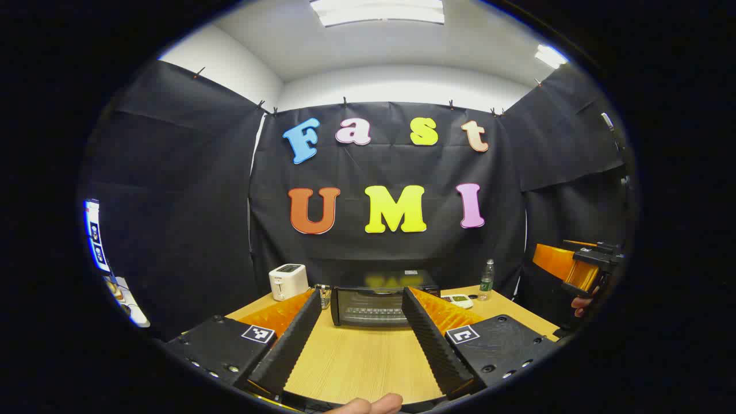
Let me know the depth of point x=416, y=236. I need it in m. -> 0.911 m
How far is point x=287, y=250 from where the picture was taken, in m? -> 0.946 m
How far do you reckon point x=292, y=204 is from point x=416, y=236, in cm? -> 70.6 cm
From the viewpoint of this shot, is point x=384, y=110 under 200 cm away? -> yes
